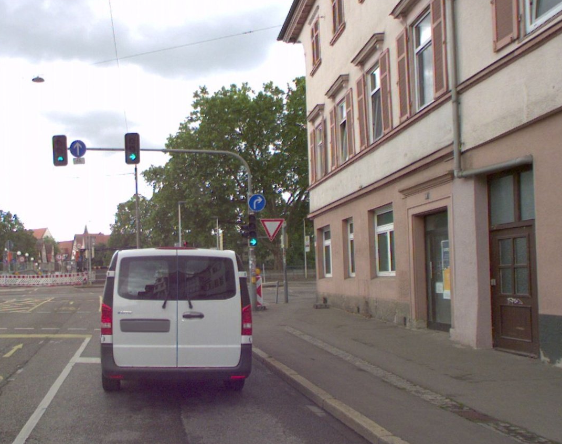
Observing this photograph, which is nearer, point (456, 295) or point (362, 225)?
point (456, 295)

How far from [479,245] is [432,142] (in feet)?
8.39

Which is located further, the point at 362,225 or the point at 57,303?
the point at 57,303

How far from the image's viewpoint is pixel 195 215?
51.0m

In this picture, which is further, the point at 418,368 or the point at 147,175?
the point at 147,175

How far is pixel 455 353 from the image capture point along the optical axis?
937 cm

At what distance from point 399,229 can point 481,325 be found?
141 inches

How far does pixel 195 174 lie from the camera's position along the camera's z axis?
41625 mm

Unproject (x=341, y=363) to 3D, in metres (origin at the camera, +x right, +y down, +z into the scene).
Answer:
(0.84, 2.20, 8.29)

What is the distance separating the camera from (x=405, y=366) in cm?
837

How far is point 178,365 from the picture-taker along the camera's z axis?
5.66 meters

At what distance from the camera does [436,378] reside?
296 inches

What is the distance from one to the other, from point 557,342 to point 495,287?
178 cm

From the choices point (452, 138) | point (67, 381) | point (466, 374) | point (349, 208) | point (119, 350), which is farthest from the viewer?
point (349, 208)

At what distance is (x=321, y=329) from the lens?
41.4ft

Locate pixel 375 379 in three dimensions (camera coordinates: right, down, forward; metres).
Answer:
(1.18, 2.12, 7.32)

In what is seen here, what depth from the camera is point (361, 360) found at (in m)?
8.78

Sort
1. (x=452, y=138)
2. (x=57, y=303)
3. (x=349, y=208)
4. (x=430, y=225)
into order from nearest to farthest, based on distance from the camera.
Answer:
(x=452, y=138) → (x=430, y=225) → (x=349, y=208) → (x=57, y=303)

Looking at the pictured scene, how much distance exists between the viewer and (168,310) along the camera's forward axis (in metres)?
5.69

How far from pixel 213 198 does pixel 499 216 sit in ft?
111

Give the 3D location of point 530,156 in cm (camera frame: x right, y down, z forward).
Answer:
(352, -90, 911)

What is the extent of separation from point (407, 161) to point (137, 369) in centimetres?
895

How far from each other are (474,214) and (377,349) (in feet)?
9.51
